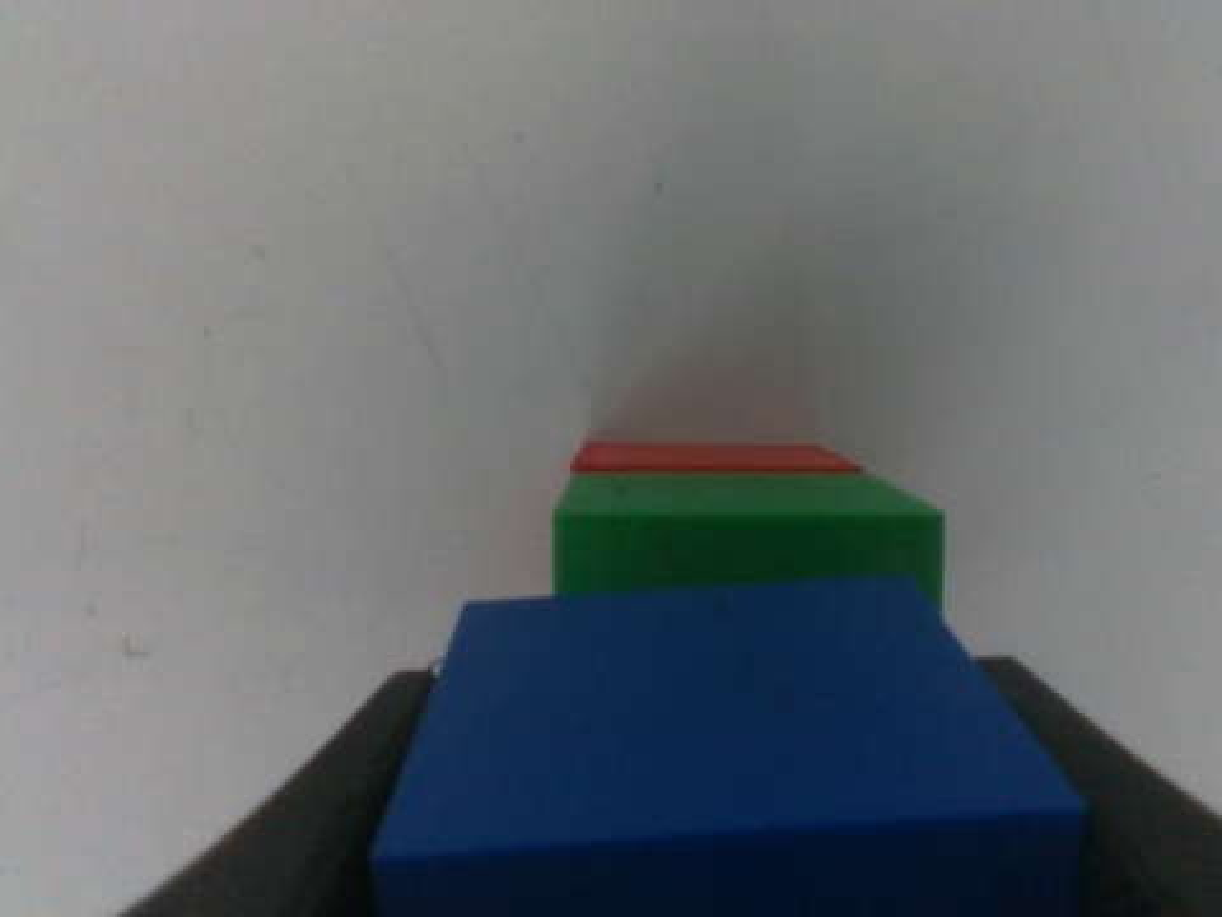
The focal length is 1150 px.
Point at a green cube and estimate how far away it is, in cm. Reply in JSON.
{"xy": [747, 541], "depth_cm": 14.9}
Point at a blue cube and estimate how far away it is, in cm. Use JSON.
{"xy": [726, 750], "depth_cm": 11.9}
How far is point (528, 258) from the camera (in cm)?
24.0
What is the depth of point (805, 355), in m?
0.24
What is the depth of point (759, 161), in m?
0.24
